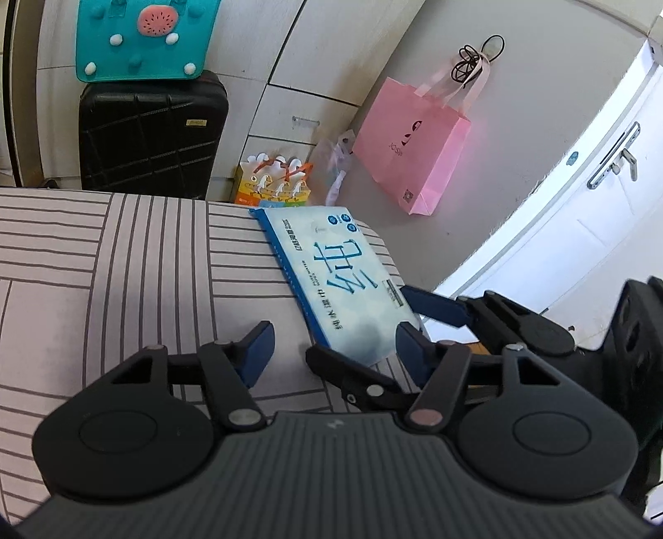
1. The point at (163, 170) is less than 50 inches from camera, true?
yep
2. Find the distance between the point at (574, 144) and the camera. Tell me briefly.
Close to 16.5 inches.
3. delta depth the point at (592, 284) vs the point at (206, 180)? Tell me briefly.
12.6 inches more distance.
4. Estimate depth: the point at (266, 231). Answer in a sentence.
The camera is 8.0 inches from the point at (266, 231).
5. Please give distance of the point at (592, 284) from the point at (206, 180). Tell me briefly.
Close to 62.4 inches.
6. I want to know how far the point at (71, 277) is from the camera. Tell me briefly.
Close to 4.8 inches.
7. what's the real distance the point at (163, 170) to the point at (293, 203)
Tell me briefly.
Around 19.3 inches.
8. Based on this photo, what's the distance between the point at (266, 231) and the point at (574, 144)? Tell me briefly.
22.6 inches or so.
